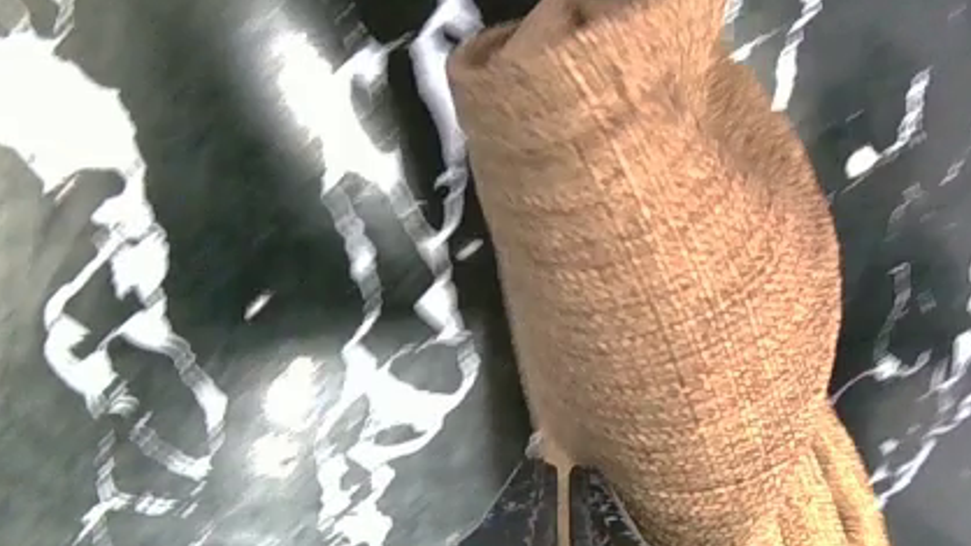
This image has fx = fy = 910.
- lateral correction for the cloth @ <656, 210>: right
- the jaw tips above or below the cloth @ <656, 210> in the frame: below
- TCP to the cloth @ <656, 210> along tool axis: 17 mm
